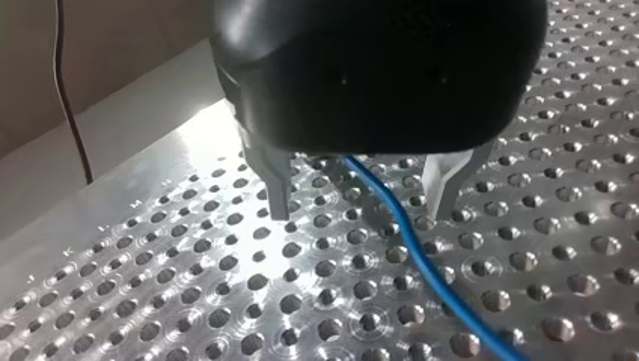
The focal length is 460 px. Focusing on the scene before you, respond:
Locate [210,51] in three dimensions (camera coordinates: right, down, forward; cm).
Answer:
(-61.0, -76.3, 244.7)

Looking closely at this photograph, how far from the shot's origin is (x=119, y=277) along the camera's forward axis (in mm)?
208

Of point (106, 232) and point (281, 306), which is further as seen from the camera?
point (106, 232)

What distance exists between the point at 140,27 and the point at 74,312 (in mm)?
2434

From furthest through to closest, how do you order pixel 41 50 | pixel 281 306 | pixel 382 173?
1. pixel 41 50
2. pixel 382 173
3. pixel 281 306

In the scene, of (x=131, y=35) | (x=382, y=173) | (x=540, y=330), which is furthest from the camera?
(x=131, y=35)

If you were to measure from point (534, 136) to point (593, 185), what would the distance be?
0.04 metres

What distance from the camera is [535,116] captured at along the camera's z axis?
0.22 m

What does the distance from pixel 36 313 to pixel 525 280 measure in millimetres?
202

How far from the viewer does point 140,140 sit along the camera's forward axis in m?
1.86

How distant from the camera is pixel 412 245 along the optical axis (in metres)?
0.18

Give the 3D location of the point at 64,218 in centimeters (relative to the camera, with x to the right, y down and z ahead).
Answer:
(-14.5, 1.3, 25.6)

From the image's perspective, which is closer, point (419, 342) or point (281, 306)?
point (419, 342)

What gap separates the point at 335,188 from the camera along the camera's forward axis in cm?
21.9

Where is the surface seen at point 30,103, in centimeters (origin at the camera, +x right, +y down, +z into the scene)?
(-130.5, -40.8, 203.9)

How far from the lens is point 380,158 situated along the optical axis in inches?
8.96

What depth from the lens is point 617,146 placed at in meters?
0.20

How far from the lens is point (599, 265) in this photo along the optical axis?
0.506 ft

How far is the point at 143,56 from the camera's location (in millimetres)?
2370

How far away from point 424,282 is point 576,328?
49mm

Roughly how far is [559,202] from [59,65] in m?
0.32

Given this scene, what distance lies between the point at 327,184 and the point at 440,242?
6.7 centimetres
